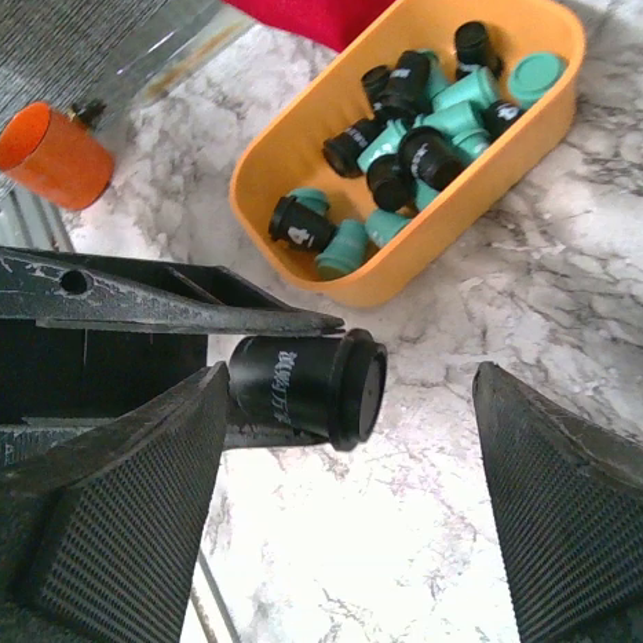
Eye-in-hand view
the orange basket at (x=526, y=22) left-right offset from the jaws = Right by 119 millimetres
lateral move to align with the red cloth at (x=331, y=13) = Left by 20 millimetres
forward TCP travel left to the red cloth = 421 millimetres
